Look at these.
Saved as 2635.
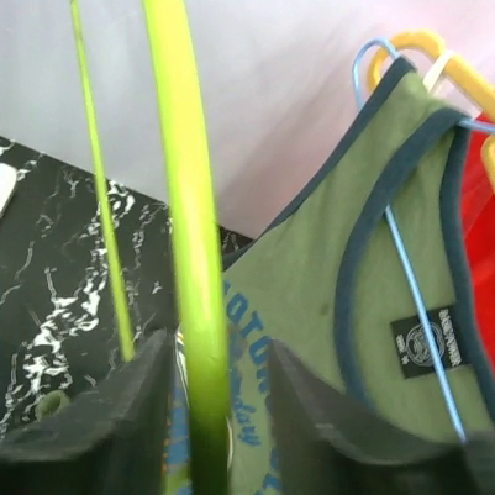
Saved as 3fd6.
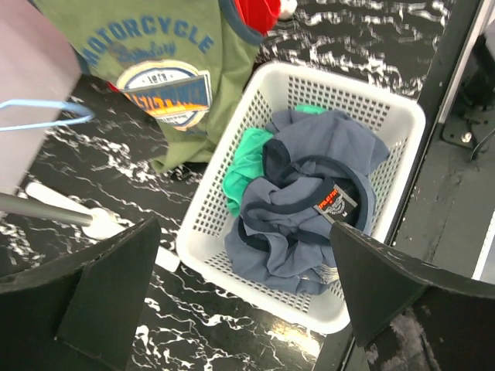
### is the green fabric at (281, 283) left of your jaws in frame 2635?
Nope

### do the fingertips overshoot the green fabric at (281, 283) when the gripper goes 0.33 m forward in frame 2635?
Yep

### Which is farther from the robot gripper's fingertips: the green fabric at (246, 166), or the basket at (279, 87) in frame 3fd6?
The basket

